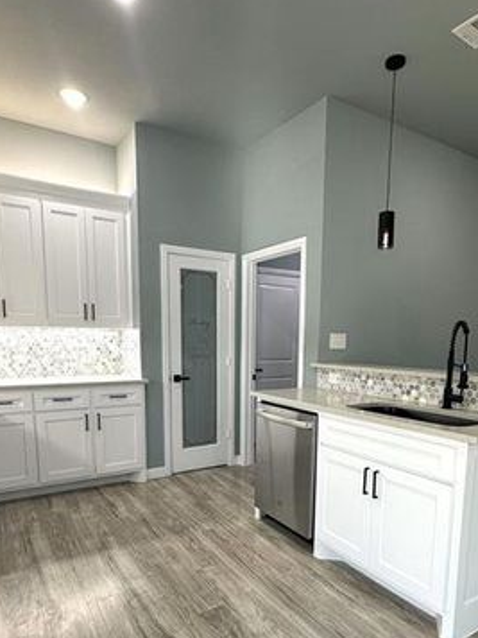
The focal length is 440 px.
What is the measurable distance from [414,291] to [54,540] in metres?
3.54

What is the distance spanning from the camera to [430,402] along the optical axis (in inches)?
102

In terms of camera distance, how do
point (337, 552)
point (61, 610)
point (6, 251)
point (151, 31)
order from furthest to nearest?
point (6, 251) > point (151, 31) > point (337, 552) > point (61, 610)

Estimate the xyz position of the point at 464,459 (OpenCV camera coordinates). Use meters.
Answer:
(0.94, 0.59, 1.72)

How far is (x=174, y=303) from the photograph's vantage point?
166 inches

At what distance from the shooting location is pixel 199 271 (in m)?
4.39

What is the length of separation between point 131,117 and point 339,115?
5.57 ft

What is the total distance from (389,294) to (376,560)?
2.38 metres

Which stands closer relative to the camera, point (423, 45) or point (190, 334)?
point (423, 45)

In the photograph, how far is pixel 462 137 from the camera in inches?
166

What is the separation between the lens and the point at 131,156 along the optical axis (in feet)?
13.9

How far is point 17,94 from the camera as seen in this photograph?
3.76 metres

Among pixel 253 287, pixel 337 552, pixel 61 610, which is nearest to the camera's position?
pixel 61 610

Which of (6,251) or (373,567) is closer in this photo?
(373,567)

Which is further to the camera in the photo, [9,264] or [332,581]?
[9,264]

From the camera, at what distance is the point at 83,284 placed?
159 inches

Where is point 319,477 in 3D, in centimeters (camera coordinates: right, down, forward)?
(49, 96, 250)

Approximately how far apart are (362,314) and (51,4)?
9.12ft

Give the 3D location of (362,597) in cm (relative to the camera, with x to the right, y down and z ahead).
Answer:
(65, 147, 206)

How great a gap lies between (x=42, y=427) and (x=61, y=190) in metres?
1.98

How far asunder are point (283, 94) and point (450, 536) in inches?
127

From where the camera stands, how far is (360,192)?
12.3 feet

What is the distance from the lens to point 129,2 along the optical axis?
2.76 meters
